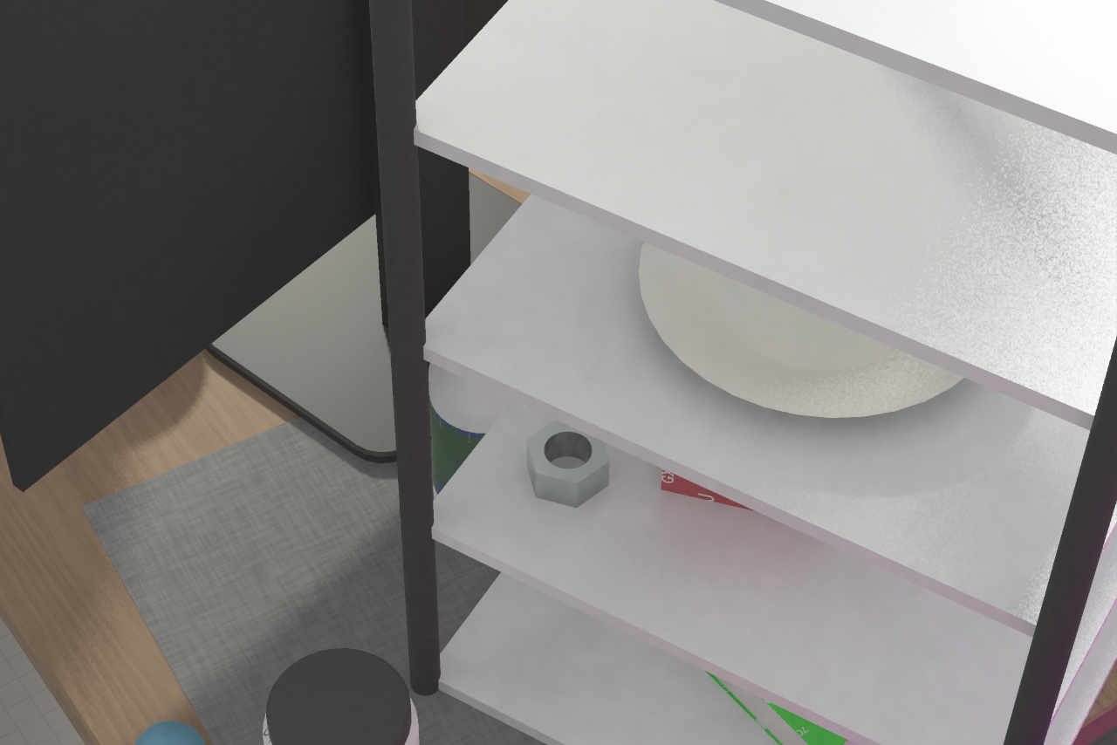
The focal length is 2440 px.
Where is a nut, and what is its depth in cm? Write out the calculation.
Position in the image: (565, 480)
Opposite edges: (526, 453), (608, 475)
Span in the image = √((608 − 526)² + (475 − 453)²) = 85 px
Physical span ≈ 4.3 cm
Depth = focal length × physical span / span in the image = 2440 × 4.3 / 85 = 123.4 cm
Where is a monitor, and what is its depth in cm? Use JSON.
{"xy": [209, 209], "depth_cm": 130.2}
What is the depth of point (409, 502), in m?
1.212
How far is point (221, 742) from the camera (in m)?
1.321
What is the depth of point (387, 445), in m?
1.445
